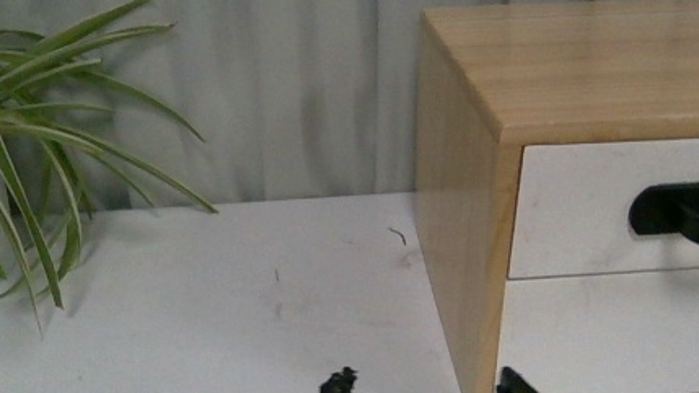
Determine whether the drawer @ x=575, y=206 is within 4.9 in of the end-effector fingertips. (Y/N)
N
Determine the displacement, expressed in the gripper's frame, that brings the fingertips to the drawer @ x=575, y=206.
right by 4.3 in, down by 3.4 in, forward by 8.5 in
